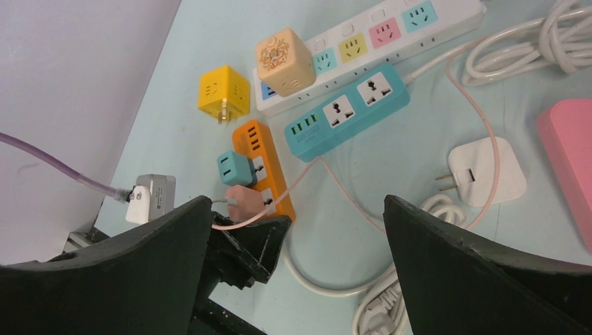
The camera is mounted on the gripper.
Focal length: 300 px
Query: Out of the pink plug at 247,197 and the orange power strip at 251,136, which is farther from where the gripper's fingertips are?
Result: orange power strip
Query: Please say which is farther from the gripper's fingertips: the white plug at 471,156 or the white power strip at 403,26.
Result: white power strip
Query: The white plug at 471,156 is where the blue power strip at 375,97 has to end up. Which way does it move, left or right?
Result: right
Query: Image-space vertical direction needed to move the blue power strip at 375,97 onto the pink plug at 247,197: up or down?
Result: down
